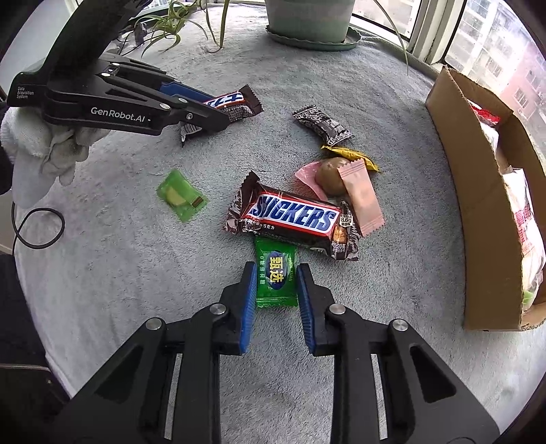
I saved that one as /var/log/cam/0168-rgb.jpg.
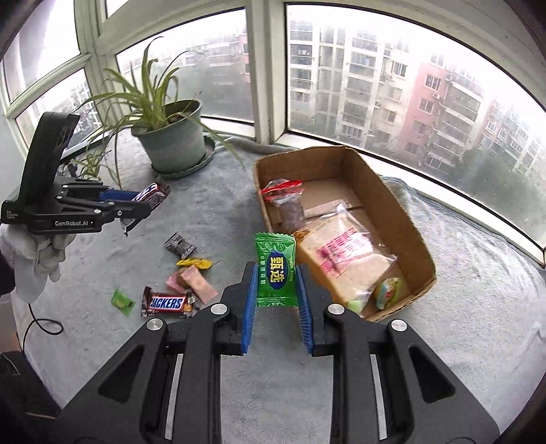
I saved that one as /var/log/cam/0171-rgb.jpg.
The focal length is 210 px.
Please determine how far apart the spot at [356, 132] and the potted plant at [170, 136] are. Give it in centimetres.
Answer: Somewhere around 34.2 centimetres.
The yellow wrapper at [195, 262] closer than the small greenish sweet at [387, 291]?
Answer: nope
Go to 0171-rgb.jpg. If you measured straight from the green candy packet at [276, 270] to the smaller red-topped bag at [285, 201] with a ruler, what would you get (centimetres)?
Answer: Somewhere around 15.2 centimetres.
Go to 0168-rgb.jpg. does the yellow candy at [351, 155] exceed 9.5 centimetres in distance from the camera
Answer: yep
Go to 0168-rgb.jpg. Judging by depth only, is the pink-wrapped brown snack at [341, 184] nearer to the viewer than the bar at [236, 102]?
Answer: yep
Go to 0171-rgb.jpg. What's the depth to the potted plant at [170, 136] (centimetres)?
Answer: Around 31.4 centimetres.
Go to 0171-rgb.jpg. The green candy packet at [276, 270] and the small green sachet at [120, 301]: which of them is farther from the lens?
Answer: The small green sachet, it's more distant.
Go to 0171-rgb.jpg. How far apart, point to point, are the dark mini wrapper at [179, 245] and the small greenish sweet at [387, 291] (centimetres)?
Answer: Around 27.9 centimetres.
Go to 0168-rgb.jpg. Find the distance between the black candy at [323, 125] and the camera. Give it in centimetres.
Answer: 15.3 centimetres.
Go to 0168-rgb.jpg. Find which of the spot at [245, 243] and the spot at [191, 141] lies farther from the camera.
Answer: The spot at [191, 141] lies farther out.
